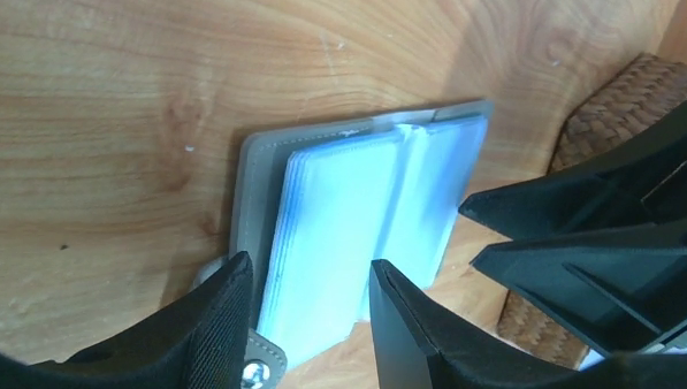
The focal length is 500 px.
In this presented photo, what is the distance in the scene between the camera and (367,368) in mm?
296

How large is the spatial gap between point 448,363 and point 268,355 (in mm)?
125

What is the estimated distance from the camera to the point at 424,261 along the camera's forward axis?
267 mm

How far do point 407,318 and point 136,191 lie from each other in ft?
0.239

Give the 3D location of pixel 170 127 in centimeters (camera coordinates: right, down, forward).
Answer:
(-4.3, -1.7, 12.1)

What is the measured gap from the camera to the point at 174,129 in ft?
0.400

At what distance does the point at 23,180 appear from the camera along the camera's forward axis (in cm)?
9.9

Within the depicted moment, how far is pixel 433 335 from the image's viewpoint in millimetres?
88

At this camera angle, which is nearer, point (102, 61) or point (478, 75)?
point (102, 61)

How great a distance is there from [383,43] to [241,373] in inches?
4.57

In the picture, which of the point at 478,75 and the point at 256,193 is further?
the point at 478,75

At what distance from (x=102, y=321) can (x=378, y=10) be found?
12.6cm

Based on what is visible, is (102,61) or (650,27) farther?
(650,27)

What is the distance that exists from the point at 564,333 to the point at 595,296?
0.860 feet

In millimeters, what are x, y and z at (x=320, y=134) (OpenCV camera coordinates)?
(-8, -20, 164)

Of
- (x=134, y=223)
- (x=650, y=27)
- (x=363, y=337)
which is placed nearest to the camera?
(x=134, y=223)

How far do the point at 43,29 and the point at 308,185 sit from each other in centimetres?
8.9

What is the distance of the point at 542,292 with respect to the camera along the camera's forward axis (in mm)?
228

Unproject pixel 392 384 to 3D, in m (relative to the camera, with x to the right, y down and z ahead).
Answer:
(0.010, 0.040, 0.105)

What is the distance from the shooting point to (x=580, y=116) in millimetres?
381

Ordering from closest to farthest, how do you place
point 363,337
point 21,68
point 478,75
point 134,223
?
point 21,68 → point 134,223 → point 478,75 → point 363,337

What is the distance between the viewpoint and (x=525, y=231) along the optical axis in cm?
26.6

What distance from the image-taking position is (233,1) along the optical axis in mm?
120
